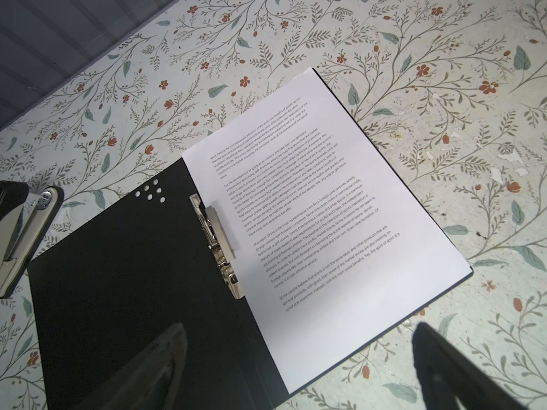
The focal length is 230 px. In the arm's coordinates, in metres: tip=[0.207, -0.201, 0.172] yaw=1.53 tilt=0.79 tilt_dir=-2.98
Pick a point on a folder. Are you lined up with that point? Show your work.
Folder: pixel (122, 284)
Going straight down, the gripper lands at: (325, 303)
Offset right in the image ≈ -0.260 m
Offset up in the image ≈ 0.019 m
Image right, in the arm's axes = (cos(yaw), sin(yaw)) = (cos(1.53), sin(1.53)) = (0.041, 0.999)
Image up, in the arm's axes = (-sin(yaw), cos(yaw)) = (-0.999, 0.041)
Move = offset right × image right + offset up × image up = -0.260 × (0.041, 0.999) + 0.019 × (-0.999, 0.041) = (-0.030, -0.259) m
New position = tip + move = (0.207, -0.201) + (-0.030, -0.259) = (0.177, -0.460) m
Distance to move = √((-0.030)² + (-0.259)²) = 0.261 m
Lined up (within 0.02 m)? 0.261 ≥ 0.02, so no
